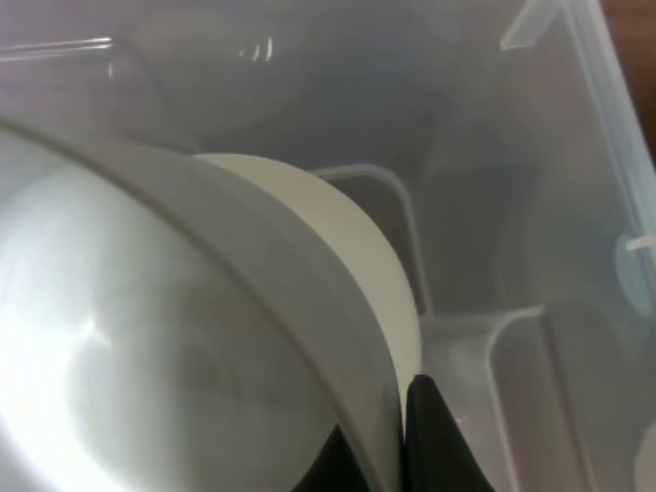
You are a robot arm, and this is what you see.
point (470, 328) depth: 214 mm.
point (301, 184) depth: 161 mm.
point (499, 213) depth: 227 mm.
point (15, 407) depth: 138 mm.
